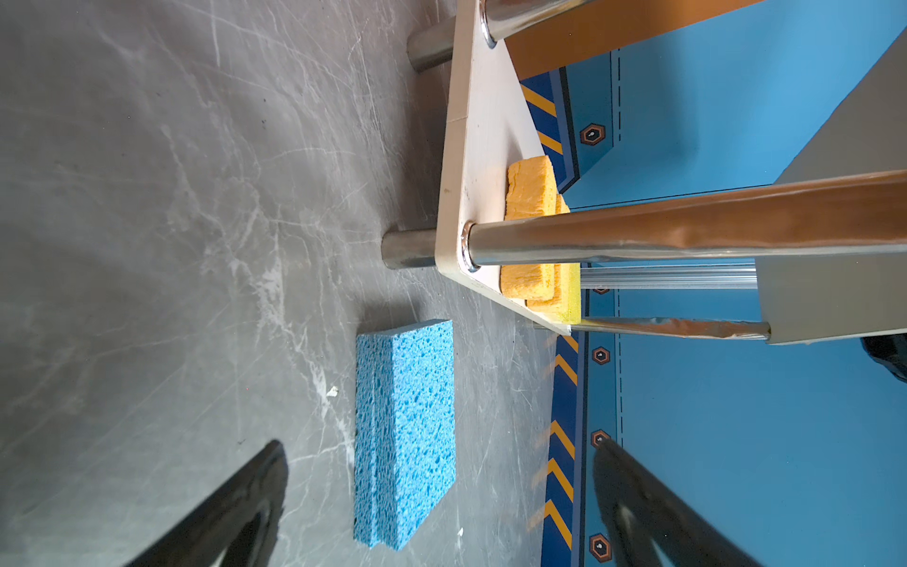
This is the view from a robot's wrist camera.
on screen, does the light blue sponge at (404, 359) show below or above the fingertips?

The light blue sponge at (404, 359) appears above the fingertips in the shot.

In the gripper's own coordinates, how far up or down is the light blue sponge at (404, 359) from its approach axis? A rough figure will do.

Move 4 centimetres down.

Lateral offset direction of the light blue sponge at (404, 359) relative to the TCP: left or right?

Confirmed: left.

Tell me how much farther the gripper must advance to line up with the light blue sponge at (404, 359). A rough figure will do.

About 9 centimetres, forward only.

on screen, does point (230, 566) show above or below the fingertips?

Point (230, 566) appears below the fingertips in the photo.

